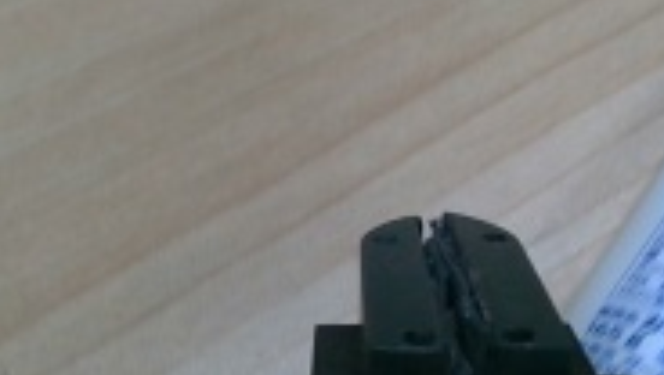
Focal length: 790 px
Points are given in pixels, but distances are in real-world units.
the point at (283, 351) / the point at (485, 55) distance - 7.3 cm
estimated depth of the point at (110, 283) - 14.7 cm
line length the point at (110, 283) to the point at (185, 218) - 1.9 cm
the point at (312, 55) distance from the point at (618, 23) - 6.4 cm
camera range to the point at (312, 55) - 16.6 cm
